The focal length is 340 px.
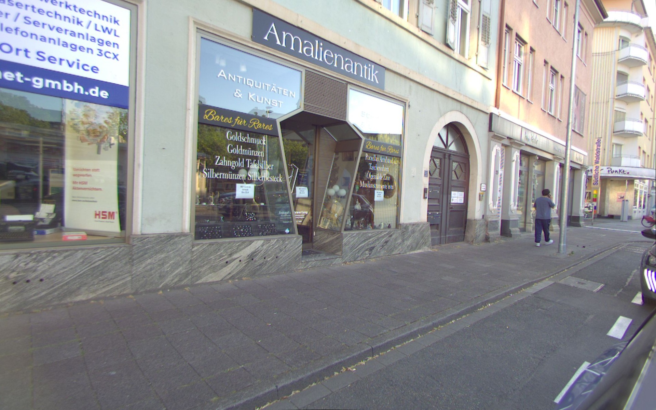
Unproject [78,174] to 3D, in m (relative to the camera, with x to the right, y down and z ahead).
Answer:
(-3.03, -0.31, 4.19)

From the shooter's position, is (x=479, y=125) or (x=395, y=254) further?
(x=479, y=125)

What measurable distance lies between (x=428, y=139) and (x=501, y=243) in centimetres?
412

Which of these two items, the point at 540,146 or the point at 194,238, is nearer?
the point at 194,238

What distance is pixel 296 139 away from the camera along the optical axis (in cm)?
1195

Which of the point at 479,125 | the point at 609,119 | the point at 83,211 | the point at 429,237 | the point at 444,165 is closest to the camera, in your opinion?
the point at 83,211

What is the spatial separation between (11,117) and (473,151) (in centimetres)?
1365

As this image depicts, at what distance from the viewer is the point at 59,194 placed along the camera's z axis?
4.51 m

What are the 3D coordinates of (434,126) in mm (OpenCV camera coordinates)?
(2731, -1753, 8326)

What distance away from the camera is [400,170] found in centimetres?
755

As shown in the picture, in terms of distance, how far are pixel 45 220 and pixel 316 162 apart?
4388mm

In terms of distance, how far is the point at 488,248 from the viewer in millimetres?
9063

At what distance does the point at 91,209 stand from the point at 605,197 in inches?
1539

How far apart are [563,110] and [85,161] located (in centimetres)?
1799

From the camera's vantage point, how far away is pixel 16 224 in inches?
138

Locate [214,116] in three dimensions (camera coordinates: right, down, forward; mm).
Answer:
(-1493, -1106, 4623)

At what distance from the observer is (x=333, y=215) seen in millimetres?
6775

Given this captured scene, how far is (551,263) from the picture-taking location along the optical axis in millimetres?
7321

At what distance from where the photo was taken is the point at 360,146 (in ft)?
21.7

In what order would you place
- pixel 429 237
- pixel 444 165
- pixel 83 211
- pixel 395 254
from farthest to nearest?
1. pixel 444 165
2. pixel 429 237
3. pixel 395 254
4. pixel 83 211

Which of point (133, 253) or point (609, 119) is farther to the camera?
point (609, 119)

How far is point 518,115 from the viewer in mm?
11755

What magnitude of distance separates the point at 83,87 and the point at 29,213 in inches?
59.2
